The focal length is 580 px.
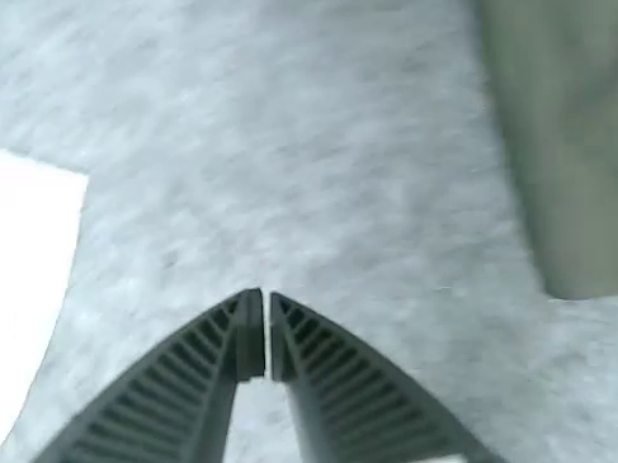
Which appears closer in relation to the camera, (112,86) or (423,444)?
(423,444)

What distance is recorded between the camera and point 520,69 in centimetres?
21.3

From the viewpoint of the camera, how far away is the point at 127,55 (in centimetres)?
21.6

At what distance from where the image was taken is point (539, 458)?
0.278 meters

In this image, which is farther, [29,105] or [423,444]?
[29,105]

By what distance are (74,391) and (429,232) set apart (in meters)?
0.175

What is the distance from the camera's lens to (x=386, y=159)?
228 millimetres

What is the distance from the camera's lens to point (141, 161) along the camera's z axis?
9.02 inches

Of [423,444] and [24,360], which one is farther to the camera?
[24,360]

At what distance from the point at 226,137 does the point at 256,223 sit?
0.038m

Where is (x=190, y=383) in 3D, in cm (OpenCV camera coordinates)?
(-2.1, 2.6, 10.2)

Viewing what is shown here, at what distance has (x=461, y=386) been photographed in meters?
0.264

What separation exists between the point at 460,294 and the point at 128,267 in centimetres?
14.1

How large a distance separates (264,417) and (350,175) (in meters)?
0.121

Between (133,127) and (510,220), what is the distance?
0.507 feet

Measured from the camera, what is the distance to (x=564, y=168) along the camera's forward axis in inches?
8.96

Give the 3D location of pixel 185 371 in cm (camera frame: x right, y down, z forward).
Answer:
(-2.2, 2.5, 10.3)

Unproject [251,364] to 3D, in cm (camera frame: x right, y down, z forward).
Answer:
(-1.2, 2.8, 12.5)

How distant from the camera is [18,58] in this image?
0.709ft

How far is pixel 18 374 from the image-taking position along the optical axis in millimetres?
265

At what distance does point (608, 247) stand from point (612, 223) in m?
0.010
